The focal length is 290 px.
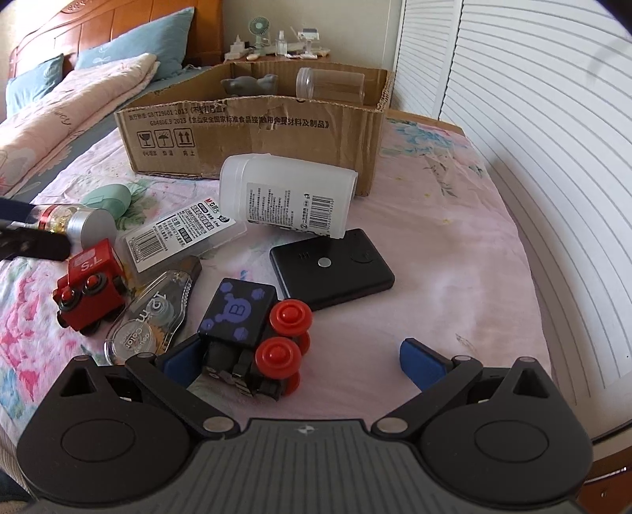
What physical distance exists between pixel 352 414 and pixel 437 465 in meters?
0.091

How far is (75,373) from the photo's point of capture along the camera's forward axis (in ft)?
0.215

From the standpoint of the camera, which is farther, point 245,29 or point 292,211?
point 245,29

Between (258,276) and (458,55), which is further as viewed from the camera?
(458,55)

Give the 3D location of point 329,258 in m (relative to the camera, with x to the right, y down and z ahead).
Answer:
(0.014, -0.008, 0.184)

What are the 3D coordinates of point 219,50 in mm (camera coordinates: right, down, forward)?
(-399, -1009, 1020)

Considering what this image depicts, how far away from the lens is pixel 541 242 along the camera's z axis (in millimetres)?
322

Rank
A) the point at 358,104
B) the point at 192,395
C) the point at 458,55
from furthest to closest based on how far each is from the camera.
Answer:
the point at 458,55, the point at 358,104, the point at 192,395

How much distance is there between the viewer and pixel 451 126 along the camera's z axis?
394 millimetres

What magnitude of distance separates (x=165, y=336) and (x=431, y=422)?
0.457 ft

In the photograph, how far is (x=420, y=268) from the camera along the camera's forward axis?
18.7cm

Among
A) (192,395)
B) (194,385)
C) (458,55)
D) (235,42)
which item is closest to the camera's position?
(192,395)

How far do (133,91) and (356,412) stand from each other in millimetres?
1181

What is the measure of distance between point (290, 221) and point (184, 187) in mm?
133

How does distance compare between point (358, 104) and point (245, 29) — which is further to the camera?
point (245, 29)

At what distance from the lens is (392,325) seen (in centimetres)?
16.0

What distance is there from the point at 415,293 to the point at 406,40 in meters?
1.342

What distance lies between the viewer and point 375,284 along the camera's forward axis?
17.3cm

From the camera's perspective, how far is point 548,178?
297 millimetres

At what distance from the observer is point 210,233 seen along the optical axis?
0.195 m

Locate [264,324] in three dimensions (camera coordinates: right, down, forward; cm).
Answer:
(-1.9, 2.4, 13.2)

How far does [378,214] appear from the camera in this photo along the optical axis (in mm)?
223
